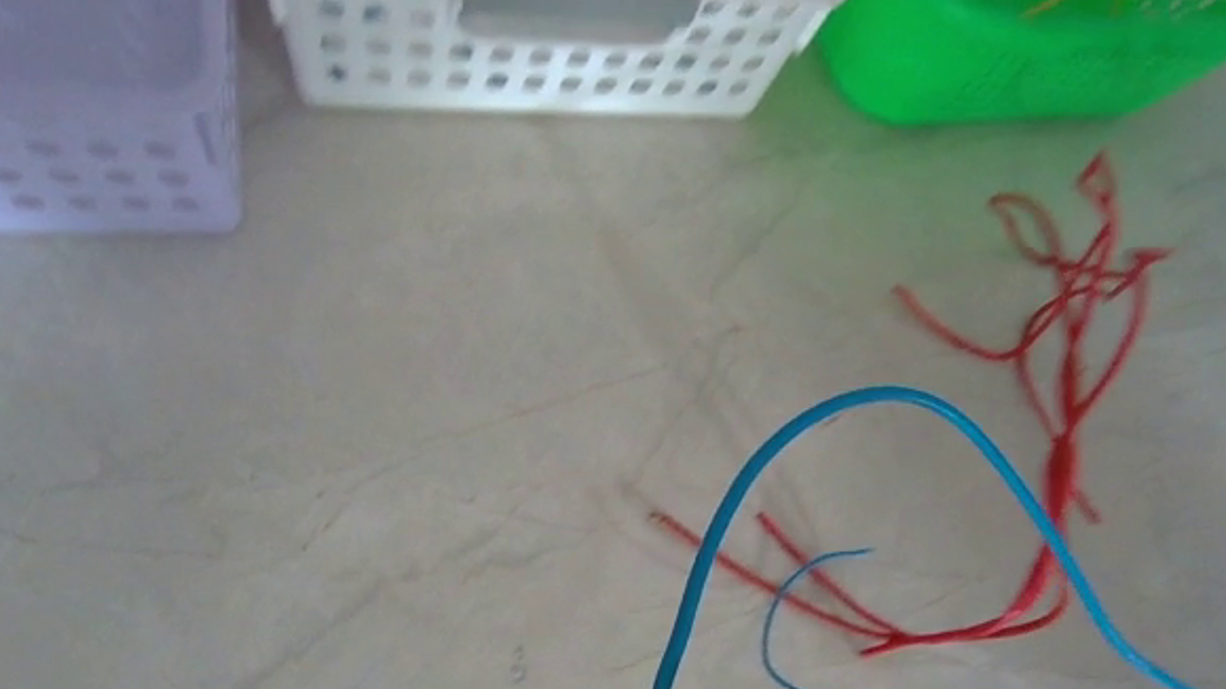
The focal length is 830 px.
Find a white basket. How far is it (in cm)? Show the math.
Location: (599, 28)
Edge pixels: (286, 29), (816, 29)
Size in the image = 816 − 286 = 530 px
Physical size ≈ 19.3 cm
Distance from the camera = focal length × physical size / size in the image = 830 × 19.3 / 530 = 30.2 cm
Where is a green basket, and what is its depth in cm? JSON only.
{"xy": [931, 43], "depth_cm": 32.1}
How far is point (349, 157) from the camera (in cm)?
31.9
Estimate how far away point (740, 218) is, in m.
0.359
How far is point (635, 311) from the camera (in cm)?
33.2
